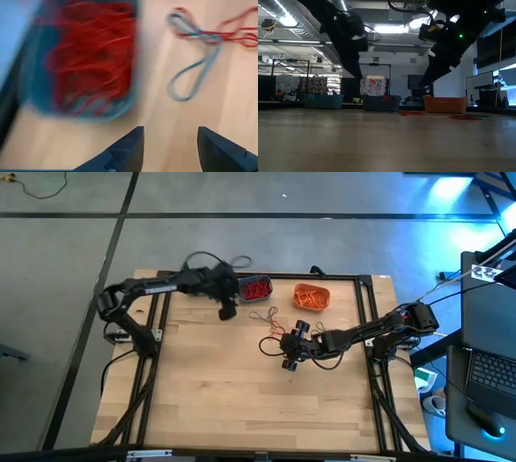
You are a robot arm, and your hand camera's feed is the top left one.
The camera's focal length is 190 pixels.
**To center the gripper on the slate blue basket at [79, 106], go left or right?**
left

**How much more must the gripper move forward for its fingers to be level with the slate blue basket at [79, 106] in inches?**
approximately 3.9 inches

